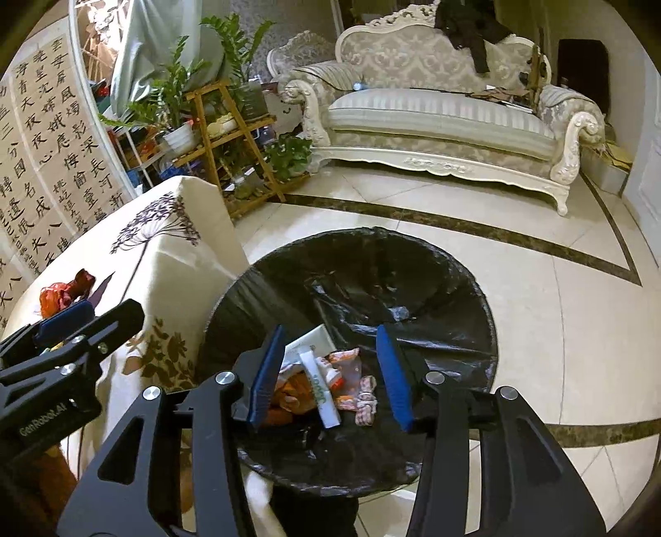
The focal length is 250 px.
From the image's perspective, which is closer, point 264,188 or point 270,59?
point 264,188

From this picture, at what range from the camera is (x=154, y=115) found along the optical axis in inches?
34.07

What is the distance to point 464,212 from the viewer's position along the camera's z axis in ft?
3.698

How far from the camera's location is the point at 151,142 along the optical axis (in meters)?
1.053

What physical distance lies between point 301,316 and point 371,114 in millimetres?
1237

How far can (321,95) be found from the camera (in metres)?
1.227

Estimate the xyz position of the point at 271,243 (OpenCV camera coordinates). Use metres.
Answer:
(-0.286, -0.112, 1.195)

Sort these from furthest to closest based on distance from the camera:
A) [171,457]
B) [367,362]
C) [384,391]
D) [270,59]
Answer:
[270,59], [367,362], [384,391], [171,457]

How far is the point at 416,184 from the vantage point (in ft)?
4.399

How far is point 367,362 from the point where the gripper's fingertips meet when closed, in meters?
0.145

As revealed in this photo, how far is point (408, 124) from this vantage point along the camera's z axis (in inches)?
43.80

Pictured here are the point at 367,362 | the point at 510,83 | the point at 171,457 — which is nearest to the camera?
the point at 171,457

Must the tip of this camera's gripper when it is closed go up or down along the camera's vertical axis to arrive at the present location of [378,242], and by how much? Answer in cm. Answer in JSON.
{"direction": "up", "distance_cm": 6.5}

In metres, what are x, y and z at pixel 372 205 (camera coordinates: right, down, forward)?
(0.211, -0.316, 1.276)

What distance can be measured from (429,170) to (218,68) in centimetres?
143.9

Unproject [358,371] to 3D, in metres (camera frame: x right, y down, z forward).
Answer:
(0.029, 0.113, 0.258)

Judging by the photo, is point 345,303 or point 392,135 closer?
point 345,303

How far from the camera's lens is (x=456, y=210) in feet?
3.773

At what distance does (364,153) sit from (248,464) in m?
1.503

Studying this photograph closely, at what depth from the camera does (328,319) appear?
30.9 cm

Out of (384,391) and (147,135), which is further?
(147,135)

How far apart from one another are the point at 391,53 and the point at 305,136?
0.937 metres

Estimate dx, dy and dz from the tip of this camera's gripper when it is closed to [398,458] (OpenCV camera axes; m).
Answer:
(0.047, 0.102, 0.012)

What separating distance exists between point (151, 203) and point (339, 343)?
336 millimetres

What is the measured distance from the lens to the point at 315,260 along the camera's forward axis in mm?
319

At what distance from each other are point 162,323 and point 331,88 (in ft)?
5.052

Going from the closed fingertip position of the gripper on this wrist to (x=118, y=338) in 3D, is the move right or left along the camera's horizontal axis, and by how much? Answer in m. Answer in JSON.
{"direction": "left", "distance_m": 0.103}
